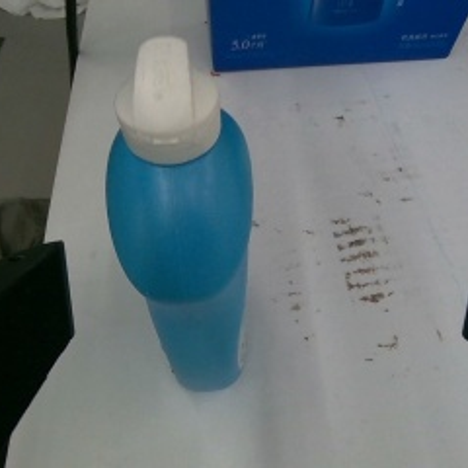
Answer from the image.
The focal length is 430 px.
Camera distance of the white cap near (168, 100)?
Approximately 12.1 centimeters.

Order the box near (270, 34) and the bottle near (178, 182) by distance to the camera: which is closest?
The bottle.

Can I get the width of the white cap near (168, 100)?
Approximately 3.2 centimeters.

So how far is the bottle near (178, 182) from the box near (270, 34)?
Approximately 32.4 centimeters.

